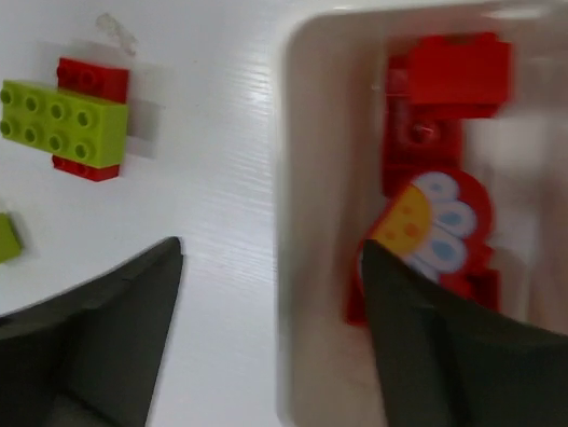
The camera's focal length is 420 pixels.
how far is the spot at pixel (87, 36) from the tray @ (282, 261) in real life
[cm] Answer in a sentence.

Between the tray @ (282, 261) and the spot at pixel (87, 36), the distance is 19.0 cm.

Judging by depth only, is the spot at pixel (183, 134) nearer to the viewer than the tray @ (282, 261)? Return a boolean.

False

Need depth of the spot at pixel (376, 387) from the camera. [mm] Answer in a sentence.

The depth of the spot at pixel (376, 387) is 167 mm.

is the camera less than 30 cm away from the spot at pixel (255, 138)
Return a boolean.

True

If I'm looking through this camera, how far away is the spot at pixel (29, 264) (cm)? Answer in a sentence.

In this image, the depth of the spot at pixel (29, 264) is roughly 29.4 cm.

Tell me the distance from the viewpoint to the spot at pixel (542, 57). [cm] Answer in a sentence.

In camera coordinates, the spot at pixel (542, 57) has a depth of 16.6 cm.

